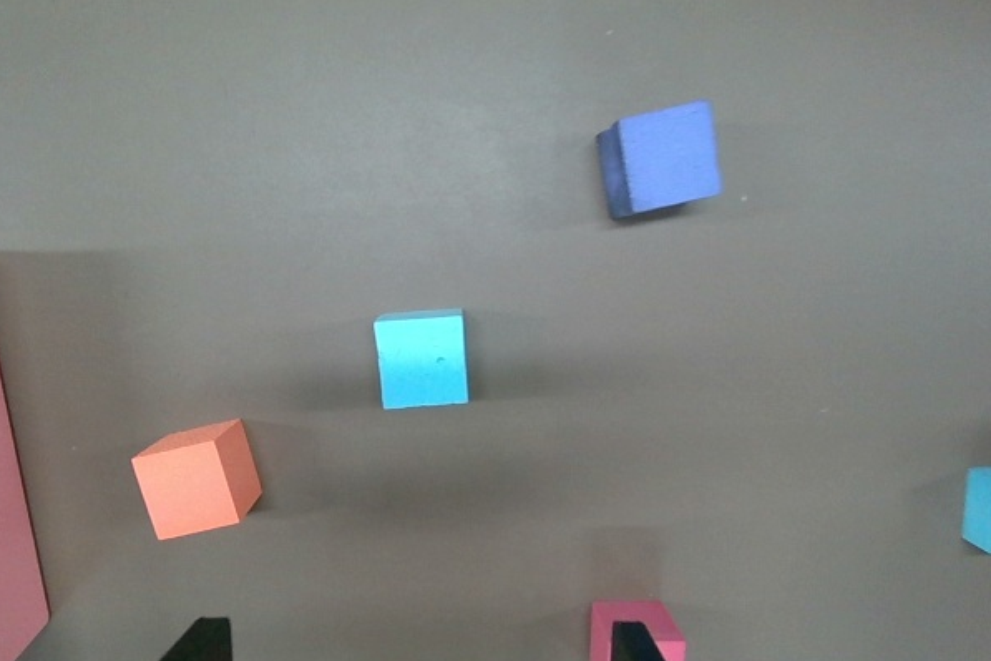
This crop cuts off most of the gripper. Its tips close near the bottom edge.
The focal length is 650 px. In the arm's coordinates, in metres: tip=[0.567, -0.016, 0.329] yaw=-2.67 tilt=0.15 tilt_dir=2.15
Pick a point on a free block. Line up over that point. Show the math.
Free block: at (661, 153)
Spot straight below the gripper: (442, 390)
Error right in the picture ≈ 0.142 m
Error up in the picture ≈ 0.148 m
Picture right, in the arm's axes = (cos(yaw), sin(yaw)) = (cos(-2.67), sin(-2.67)) = (-0.891, -0.454)
Picture up, in the arm's axes = (-sin(yaw), cos(yaw)) = (0.454, -0.891)
Move = error right · picture right + error up · picture up = 0.142 · (-0.891, -0.454) + 0.148 · (0.454, -0.891) = (-0.059, -0.196) m
New position = tip + move = (0.567, -0.016) + (-0.059, -0.196) = (0.508, -0.212) m
Length of the move = √((-0.059)² + (-0.196)²) = 0.205 m
Lined up to begin with (within 0.02 m)? 0.205 ≥ 0.02, so no
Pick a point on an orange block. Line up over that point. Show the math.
Orange block: at (200, 484)
Spot straight below the gripper: (442, 390)
Error right in the picture ≈ -0.168 m
Error up in the picture ≈ -0.061 m
Picture right, in the arm's axes = (cos(yaw), sin(yaw)) = (cos(-2.67), sin(-2.67)) = (-0.891, -0.454)
Picture up, in the arm's axes = (-sin(yaw), cos(yaw)) = (0.454, -0.891)
Move = error right · picture right + error up · picture up = -0.168 · (-0.891, -0.454) + (-0.061) · (0.454, -0.891) = (0.122, 0.131) m
New position = tip + move = (0.567, -0.016) + (0.122, 0.131) = (0.689, 0.115) m
Length of the move = √(0.122² + 0.131²) = 0.179 m
Lined up to begin with (within 0.02 m)? 0.179 ≥ 0.02, so no
